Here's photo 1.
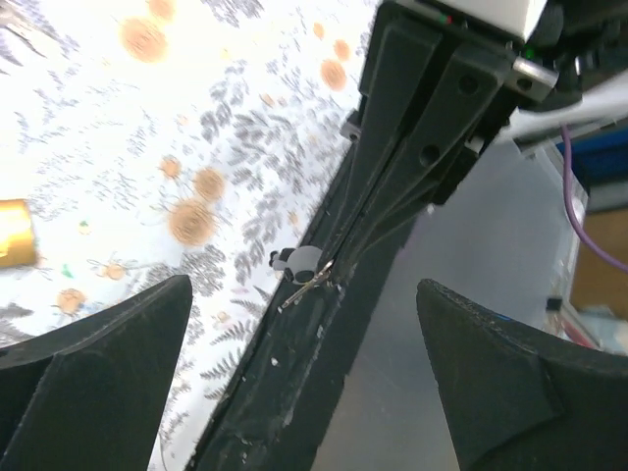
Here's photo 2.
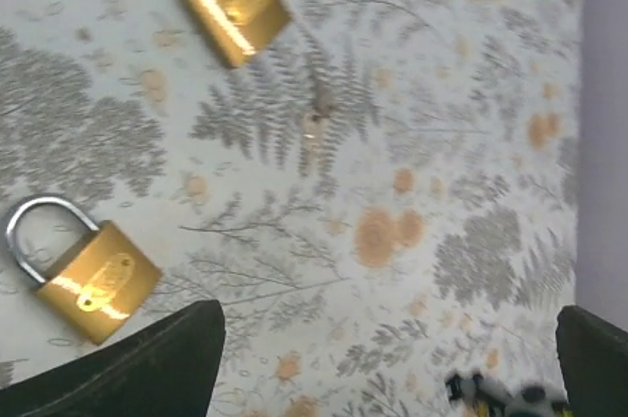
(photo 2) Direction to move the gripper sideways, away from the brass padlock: right.
